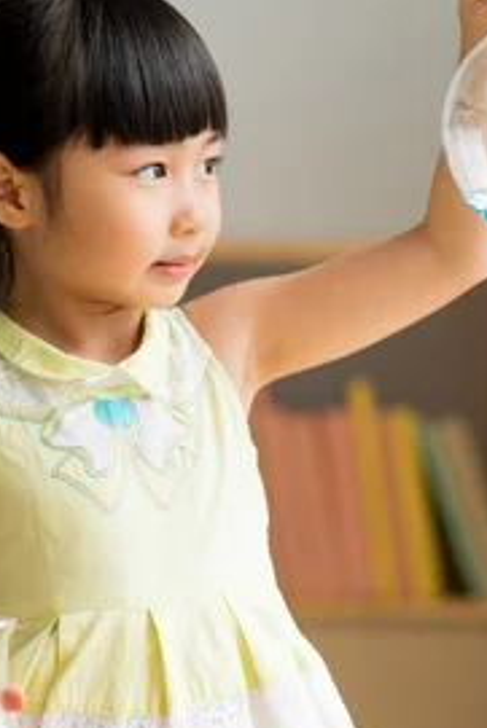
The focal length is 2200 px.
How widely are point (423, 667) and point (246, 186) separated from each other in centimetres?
75

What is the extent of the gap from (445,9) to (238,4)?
0.30 meters

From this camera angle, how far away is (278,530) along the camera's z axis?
291 centimetres

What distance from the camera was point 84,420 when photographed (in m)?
1.49

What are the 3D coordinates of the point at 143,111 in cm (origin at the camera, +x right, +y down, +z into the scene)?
(-7, -17, 148)

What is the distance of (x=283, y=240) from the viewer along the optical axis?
9.83 feet

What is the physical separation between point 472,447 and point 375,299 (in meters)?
1.35

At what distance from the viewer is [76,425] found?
1.48 meters

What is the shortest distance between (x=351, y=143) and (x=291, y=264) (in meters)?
0.24

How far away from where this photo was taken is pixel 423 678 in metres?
2.88

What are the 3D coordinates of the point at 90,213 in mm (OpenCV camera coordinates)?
(-103, -101, 1471)

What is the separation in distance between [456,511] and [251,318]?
1.32m

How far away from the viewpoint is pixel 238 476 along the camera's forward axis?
1.54 metres

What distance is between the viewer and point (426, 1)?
3.16m

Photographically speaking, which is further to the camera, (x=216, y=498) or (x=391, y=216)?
(x=391, y=216)

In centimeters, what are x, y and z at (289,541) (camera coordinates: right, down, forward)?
(6, 23, 290)

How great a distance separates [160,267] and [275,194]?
170 centimetres

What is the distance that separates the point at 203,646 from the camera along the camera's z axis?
4.74 ft

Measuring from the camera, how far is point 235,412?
1581 millimetres

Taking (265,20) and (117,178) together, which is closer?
(117,178)

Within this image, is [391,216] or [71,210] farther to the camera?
[391,216]
